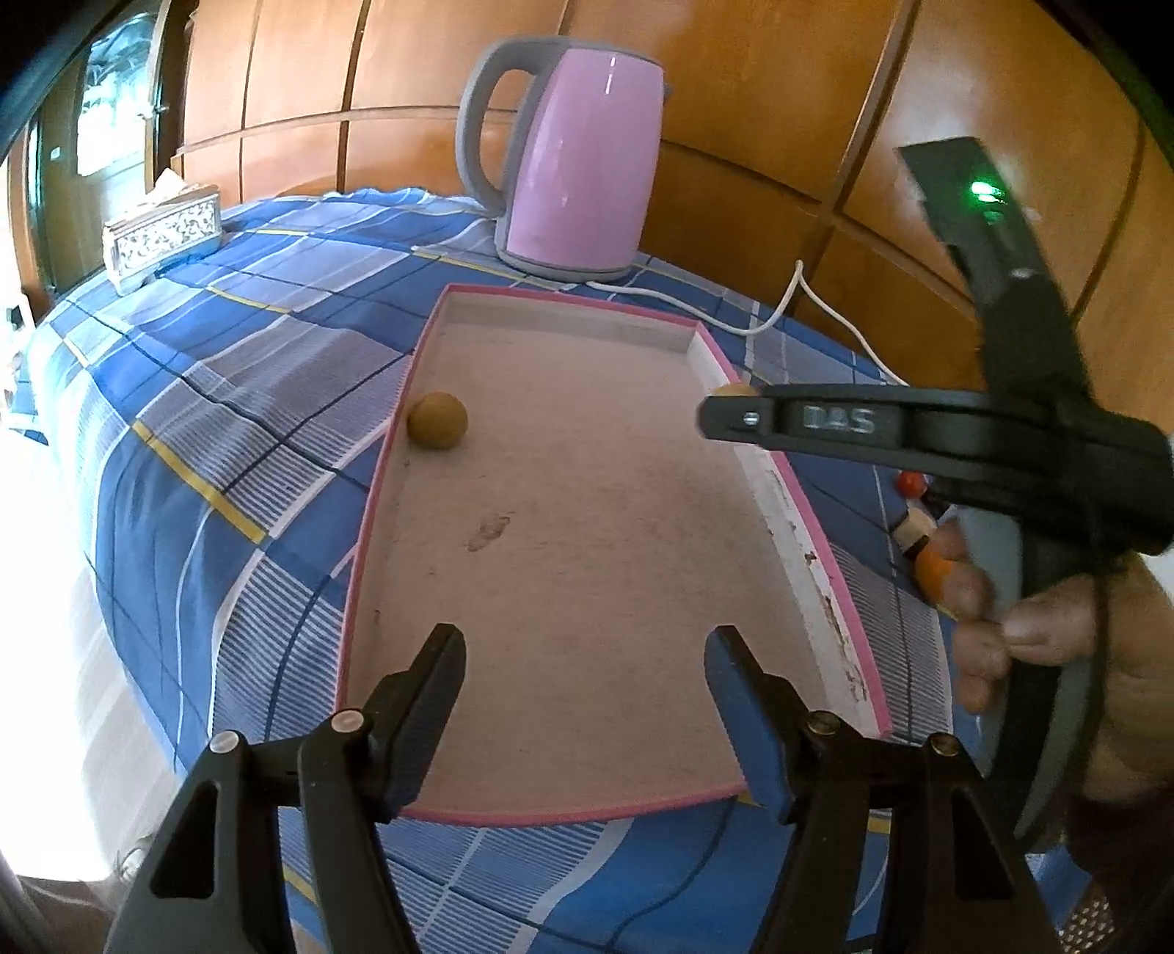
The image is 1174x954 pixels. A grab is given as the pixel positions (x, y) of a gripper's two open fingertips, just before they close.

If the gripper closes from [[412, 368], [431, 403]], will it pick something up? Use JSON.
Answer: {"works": false, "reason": "too_narrow"}

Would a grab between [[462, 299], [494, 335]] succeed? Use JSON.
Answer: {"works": true}

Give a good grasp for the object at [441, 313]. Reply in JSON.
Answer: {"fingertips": [[397, 371], [451, 383]]}

